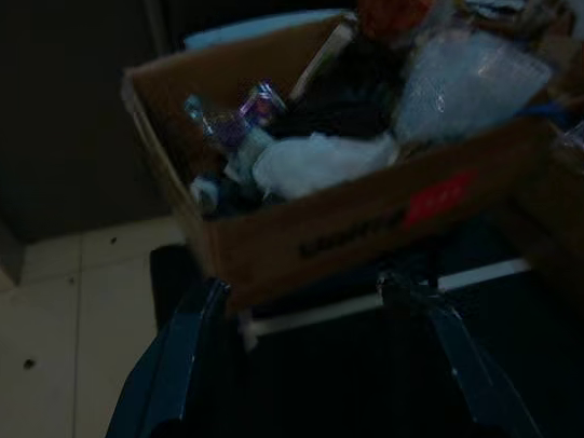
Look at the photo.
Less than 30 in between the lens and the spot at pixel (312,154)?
yep
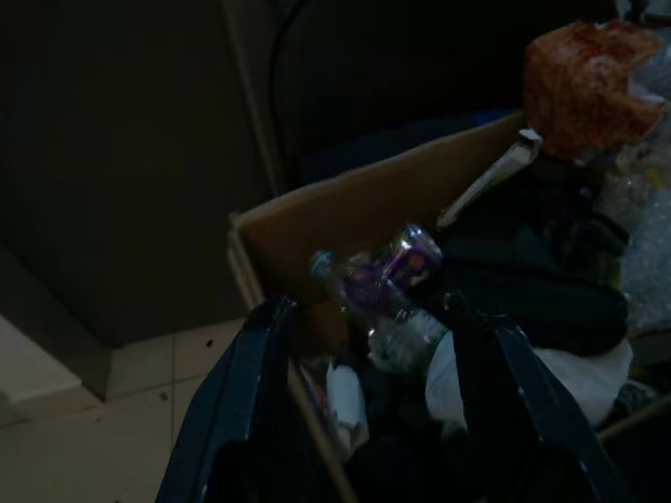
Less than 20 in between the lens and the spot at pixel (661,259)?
yep
